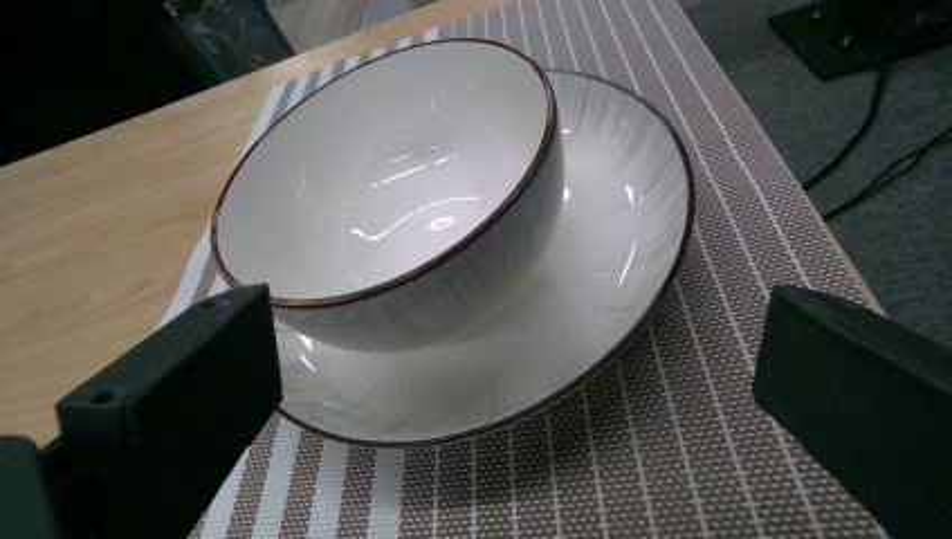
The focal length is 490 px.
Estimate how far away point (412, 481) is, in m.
0.162
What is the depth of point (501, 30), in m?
0.336
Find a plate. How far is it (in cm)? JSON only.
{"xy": [427, 396], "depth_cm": 17.0}
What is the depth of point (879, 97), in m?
1.033
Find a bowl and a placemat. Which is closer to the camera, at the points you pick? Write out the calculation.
Bowl: pixel (391, 198), depth ~ 20.0 cm
Placemat: pixel (656, 457), depth ~ 14.2 cm
Depths: 14.2 < 20.0
Answer: placemat
